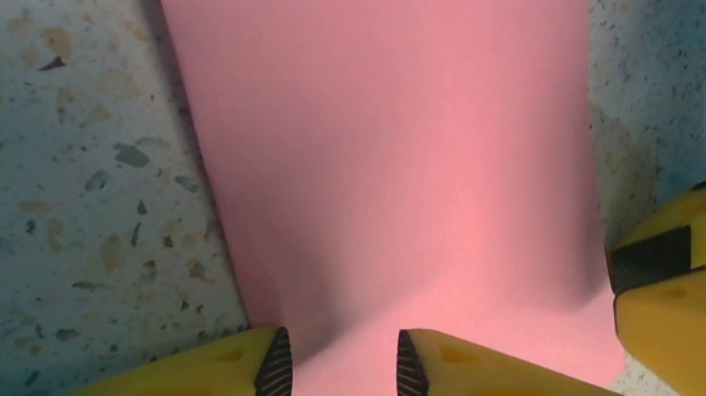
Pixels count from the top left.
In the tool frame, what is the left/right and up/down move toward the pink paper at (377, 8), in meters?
right: 0.006 meters, up: 0.056 meters
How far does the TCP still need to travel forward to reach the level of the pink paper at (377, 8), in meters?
0.029 meters
